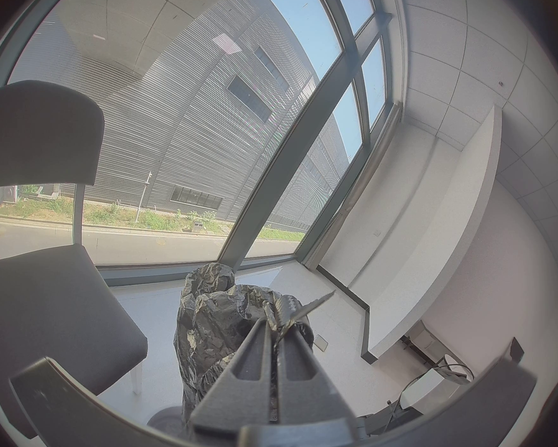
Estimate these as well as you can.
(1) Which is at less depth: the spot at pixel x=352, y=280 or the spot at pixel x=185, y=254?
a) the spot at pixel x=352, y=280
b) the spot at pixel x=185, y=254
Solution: b
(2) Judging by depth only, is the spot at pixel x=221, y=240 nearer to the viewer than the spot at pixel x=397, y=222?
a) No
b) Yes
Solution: b
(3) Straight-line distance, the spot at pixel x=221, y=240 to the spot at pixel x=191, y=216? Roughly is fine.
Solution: 1 ft
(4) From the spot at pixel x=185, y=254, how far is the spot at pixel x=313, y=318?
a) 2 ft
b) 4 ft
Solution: b
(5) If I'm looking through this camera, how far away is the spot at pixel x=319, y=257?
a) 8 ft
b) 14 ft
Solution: a
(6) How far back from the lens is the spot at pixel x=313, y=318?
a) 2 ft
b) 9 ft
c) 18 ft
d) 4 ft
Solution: d
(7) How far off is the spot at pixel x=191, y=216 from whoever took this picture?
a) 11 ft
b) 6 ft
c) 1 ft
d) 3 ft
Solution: d
